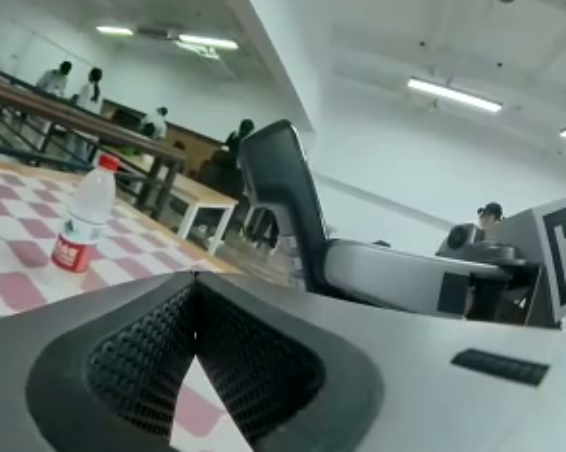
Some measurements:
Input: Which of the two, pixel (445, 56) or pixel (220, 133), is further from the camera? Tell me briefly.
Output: Probably pixel (220, 133).
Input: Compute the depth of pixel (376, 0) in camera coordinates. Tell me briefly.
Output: Somewhere near 2.73 m.
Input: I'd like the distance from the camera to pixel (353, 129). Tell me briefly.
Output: The camera is 4.79 m from pixel (353, 129).
